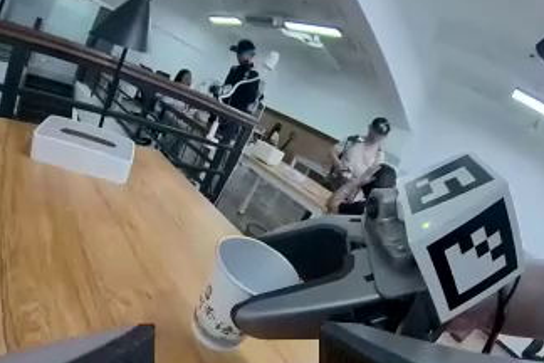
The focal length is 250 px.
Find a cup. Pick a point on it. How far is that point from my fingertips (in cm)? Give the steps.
Where the fingertips would meet: at (254, 319), depth ~ 11.0 cm
Cup: at (249, 269), depth ~ 23.1 cm
Ahead = object depth - fingertip depth = 23.1 - 11.0 = 12.1 cm
Right of the fingertips ~ 0.3 cm
Down from the fingertips ~ 0.9 cm
Total distance = sqrt(ahead**2 + right**2 + down**2) = sqrt(12.1**2 + 0.3**2 + 0.9**2) = 12.1 cm
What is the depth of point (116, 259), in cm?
33.4
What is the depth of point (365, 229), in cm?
18.4
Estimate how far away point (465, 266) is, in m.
0.10
